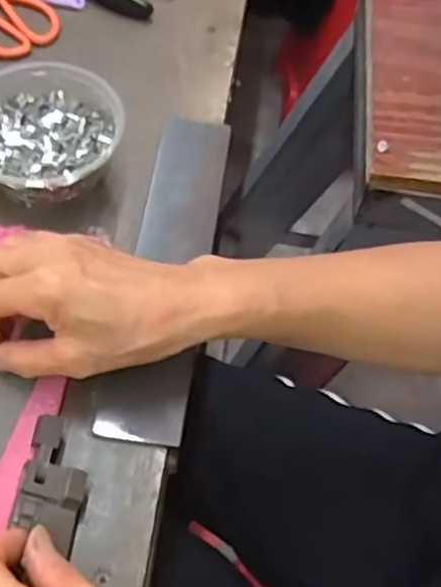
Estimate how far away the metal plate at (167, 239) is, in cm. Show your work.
Opposite edges: (190, 120), (134, 443)
Physical size ≈ 21.4 cm
Apparent size = sqrt((190 - 134)^2 + (443 - 120)^2) = 328 px
Focal length ≈ 690 px
Distance from the camera = focal length * physical size / apparent size = 690 * 21.4 / 328 = 45.0 cm
